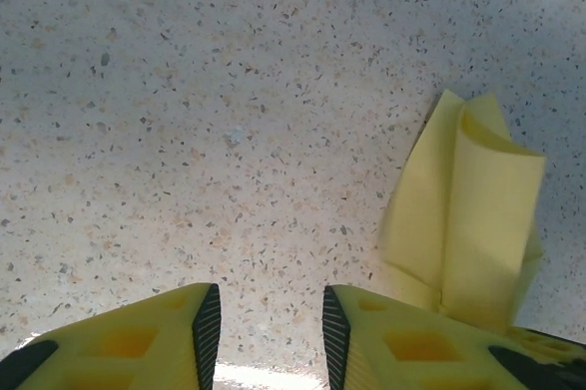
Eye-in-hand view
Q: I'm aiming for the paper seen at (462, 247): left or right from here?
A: right
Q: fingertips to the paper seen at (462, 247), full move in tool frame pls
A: right: 9.8 centimeters, down: 5.8 centimeters, forward: 9.2 centimeters
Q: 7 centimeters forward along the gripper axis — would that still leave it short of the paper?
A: yes
